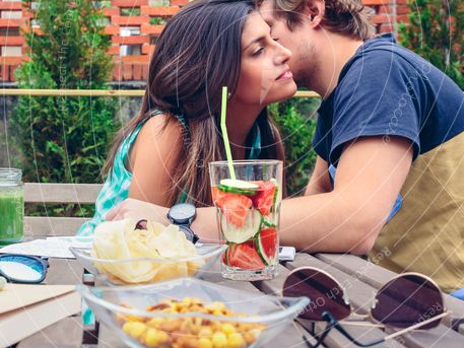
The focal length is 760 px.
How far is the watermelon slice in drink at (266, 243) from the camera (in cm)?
76.6
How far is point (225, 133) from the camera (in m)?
0.77
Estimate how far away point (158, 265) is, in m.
0.64
